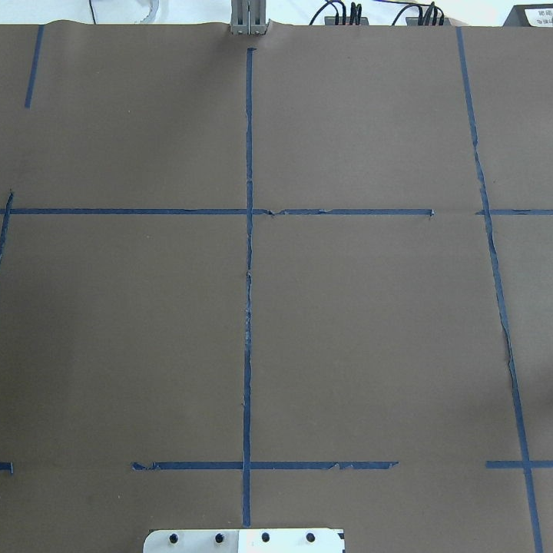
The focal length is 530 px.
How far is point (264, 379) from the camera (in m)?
0.80
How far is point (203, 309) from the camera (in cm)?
83.5
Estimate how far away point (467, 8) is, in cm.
117.2
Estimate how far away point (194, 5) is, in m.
1.20
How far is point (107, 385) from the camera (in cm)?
79.4
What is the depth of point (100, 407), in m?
0.79
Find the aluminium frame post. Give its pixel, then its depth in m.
(247, 17), 0.992 m
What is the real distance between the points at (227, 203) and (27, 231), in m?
0.34
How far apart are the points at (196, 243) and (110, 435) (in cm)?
32.3
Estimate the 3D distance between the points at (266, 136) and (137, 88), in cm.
25.7
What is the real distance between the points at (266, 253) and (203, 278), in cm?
11.0
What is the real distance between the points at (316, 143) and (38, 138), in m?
0.49
